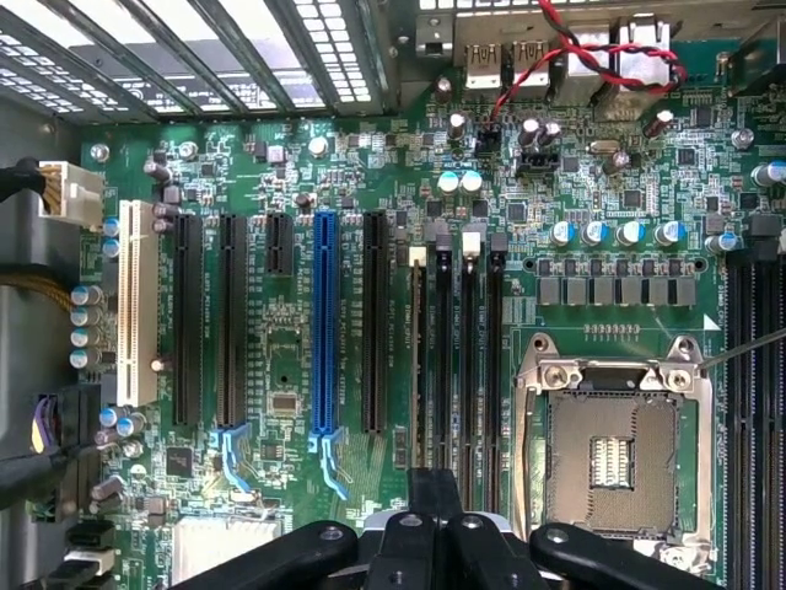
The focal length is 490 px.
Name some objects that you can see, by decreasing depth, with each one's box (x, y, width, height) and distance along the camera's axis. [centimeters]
- cylindrical capacitor: [70, 285, 33, 21], 20.8 cm
- cylindrical capacitor: [70, 306, 32, 21], 20.7 cm
- cylindrical capacitor: [144, 160, 28, 23], 20.7 cm
- black expansion slot: [172, 215, 32, 212], 20.5 cm
- black expansion slot: [216, 215, 32, 213], 20.0 cm
- white expansion slot: [117, 200, 41, 207], 19.9 cm
- black expansion slot: [361, 211, 30, 223], 19.6 cm
- blue expansion slot: [308, 211, 40, 289], 19.5 cm
- cylindrical capacitor: [437, 171, 22, 26], 19.3 cm
- cylindrical capacitor: [447, 112, 20, 28], 19.3 cm
- cylindrical capacitor: [461, 171, 22, 26], 19.2 cm
- cylindrical capacitor: [550, 221, 25, 26], 18.9 cm
- cylindrical capacitor: [581, 221, 27, 26], 18.7 cm
- cylindrical capacitor: [518, 118, 22, 30], 18.7 cm
- cylindrical capacitor: [617, 221, 28, 26], 18.6 cm
- cylindrical capacitor: [653, 221, 32, 26], 18.5 cm
- cylindrical capacitor: [752, 161, 34, 27], 18.4 cm
- cylindrical capacitor: [602, 150, 28, 26], 18.3 cm
- cylindrical capacitor: [705, 232, 33, 22], 18.3 cm
- cylindrical capacitor: [642, 109, 32, 30], 18.2 cm

